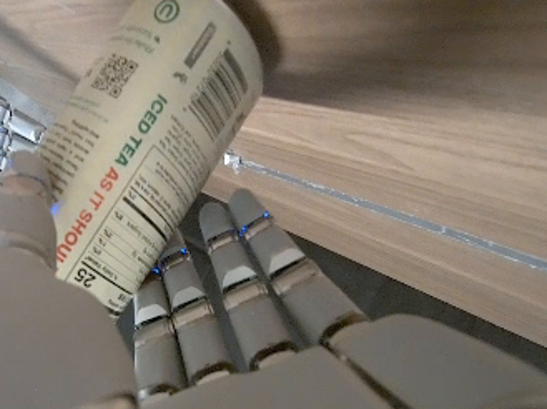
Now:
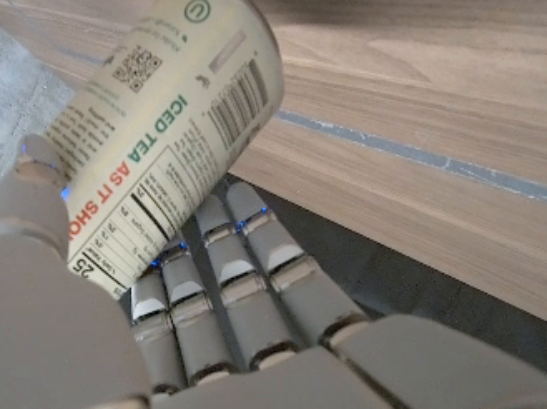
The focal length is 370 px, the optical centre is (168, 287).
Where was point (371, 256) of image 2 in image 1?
[379, 291]
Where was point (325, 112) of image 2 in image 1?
[315, 177]
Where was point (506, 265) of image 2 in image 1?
[518, 310]
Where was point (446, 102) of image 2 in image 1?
[433, 187]
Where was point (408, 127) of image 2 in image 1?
[398, 199]
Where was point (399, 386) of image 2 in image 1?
on the gripper
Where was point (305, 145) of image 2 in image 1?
[300, 196]
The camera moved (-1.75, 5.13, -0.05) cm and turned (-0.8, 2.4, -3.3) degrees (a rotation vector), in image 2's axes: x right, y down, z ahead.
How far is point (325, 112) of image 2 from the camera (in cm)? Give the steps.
Match in image 1: (315, 177)
Lens distortion: small, but non-square pixels can throw off triangulation
Depth ~ 29.8 cm
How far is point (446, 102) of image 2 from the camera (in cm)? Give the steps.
Match in image 1: (433, 187)
Lens distortion: small, but non-square pixels can throw off triangulation
Depth ~ 21.1 cm
